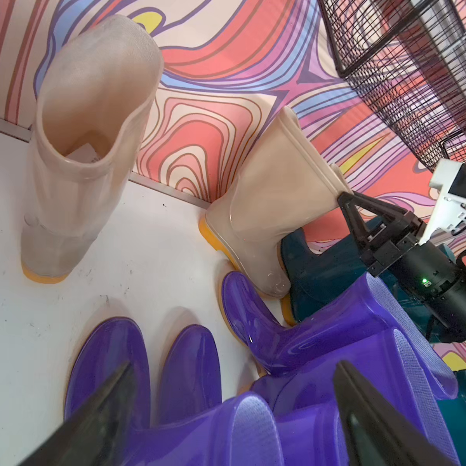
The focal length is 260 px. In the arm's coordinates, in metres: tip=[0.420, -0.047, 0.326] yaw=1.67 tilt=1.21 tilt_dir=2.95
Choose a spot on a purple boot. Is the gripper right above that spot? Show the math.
Purple boot: pixel (190, 392)
Spot straight below the gripper: (65, 417)
Gap right in the image: about 0.126 m
Gap up in the image: about 0.027 m
Image right, in the arm's axes = (cos(yaw), sin(yaw)) = (cos(1.67), sin(1.67)) = (-0.099, 0.995)
Image up, in the arm's axes = (-sin(yaw), cos(yaw)) = (-0.995, -0.099)
Move = gap right * image right + gap up * image up = 0.126 * (-0.099, 0.995) + 0.027 * (-0.995, -0.099) = (-0.039, 0.123) m
New position = tip + move = (0.420, -0.047) + (-0.039, 0.123) = (0.381, 0.076) m
Length of the move = sqrt((-0.039)^2 + 0.123^2) = 0.129 m
Lined up (within 0.02 m)? 0.129 >= 0.02, so no
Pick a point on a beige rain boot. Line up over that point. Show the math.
Beige rain boot: pixel (122, 49)
Spot straight below the gripper: (65, 417)
Gap right in the image: about -0.081 m (measured in the arm's xy plane; from this camera angle, the point appears right of the landing spot)
Gap up in the image: about 0.202 m
Image right, in the arm's axes = (cos(yaw), sin(yaw)) = (cos(1.67), sin(1.67)) = (-0.099, 0.995)
Image up, in the arm's axes = (-sin(yaw), cos(yaw)) = (-0.995, -0.099)
Move = gap right * image right + gap up * image up = -0.081 * (-0.099, 0.995) + 0.202 * (-0.995, -0.099) = (-0.193, -0.101) m
New position = tip + move = (0.420, -0.047) + (-0.193, -0.101) = (0.227, -0.148) m
Length of the move = sqrt((-0.193)^2 + (-0.101)^2) = 0.218 m
Lined up already (within 0.02 m)? 0.218 >= 0.02, so no
